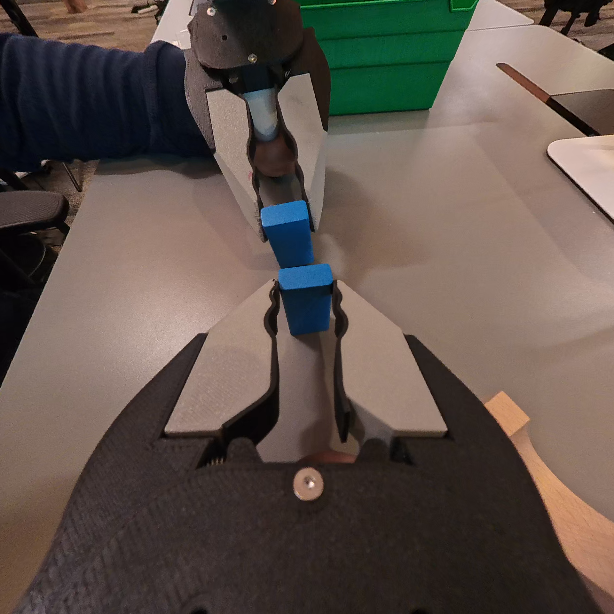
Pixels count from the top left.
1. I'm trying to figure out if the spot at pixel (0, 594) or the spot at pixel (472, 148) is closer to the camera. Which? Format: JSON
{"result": "spot at pixel (0, 594)"}
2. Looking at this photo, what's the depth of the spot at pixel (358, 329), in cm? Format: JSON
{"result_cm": 9.7}
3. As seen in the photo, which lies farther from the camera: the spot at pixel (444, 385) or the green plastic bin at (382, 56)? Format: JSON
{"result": "green plastic bin at (382, 56)"}
